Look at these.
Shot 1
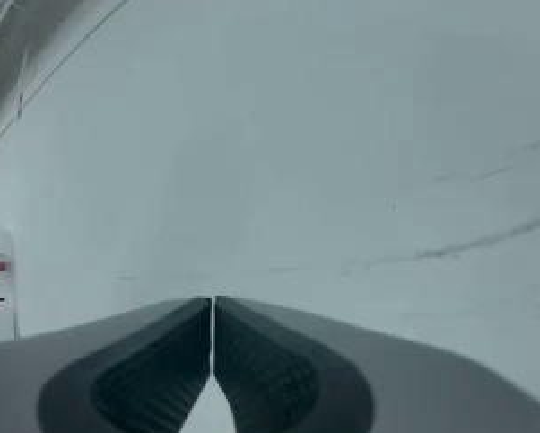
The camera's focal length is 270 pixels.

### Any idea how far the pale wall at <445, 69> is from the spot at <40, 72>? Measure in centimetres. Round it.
174 centimetres.

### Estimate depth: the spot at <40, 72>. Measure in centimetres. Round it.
100 centimetres.

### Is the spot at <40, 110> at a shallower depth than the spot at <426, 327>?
No.

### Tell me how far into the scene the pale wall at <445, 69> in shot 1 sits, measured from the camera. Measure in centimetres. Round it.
38 centimetres.

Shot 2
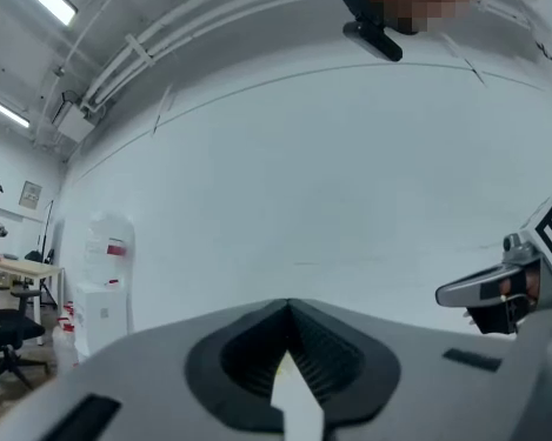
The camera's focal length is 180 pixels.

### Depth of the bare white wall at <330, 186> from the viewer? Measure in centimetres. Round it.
63 centimetres.

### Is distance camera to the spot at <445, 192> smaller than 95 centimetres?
Yes.

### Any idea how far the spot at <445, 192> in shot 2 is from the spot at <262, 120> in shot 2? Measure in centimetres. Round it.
84 centimetres.

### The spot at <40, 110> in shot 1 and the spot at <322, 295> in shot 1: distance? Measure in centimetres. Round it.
145 centimetres.

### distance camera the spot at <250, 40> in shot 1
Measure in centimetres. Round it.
51 centimetres.

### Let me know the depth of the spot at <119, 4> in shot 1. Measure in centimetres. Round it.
72 centimetres.

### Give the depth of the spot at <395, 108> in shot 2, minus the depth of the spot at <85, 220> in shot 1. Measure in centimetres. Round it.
-15 centimetres.

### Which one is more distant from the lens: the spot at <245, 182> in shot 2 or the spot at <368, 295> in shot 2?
The spot at <245, 182> in shot 2.

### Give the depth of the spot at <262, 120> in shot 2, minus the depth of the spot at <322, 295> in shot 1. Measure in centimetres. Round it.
33 centimetres.

